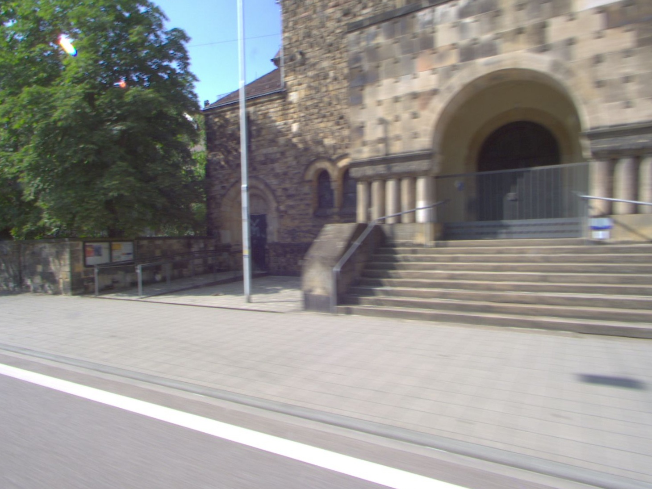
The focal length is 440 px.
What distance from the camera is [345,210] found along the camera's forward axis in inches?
627

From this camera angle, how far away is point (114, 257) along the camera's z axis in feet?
47.0

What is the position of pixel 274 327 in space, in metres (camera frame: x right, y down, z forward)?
(-0.92, 1.42, 7.80)

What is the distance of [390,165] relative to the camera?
440 inches

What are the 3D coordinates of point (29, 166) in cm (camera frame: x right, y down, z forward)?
(-861, -219, 1214)

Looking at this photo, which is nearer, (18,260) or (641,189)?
(641,189)

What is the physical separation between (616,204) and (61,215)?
46.0 ft

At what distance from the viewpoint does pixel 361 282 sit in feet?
32.3

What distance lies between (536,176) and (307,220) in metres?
8.19

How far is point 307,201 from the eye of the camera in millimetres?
16523

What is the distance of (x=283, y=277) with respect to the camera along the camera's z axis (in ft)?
54.1

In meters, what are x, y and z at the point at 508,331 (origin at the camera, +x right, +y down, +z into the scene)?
(2.93, 1.35, 7.28)

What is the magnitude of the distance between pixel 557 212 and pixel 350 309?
5.32 meters

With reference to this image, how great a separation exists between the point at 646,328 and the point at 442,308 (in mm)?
2963

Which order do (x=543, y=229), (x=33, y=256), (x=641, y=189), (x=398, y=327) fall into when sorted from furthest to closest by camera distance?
(x=33, y=256)
(x=543, y=229)
(x=641, y=189)
(x=398, y=327)

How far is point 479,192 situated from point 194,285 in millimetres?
9111

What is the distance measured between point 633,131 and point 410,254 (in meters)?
4.81

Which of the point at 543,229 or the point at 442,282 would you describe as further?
the point at 543,229

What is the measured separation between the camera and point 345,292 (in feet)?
31.2

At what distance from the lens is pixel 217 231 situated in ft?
61.2

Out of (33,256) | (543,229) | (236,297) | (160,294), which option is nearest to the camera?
(543,229)

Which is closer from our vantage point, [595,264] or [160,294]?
[595,264]

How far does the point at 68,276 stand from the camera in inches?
513
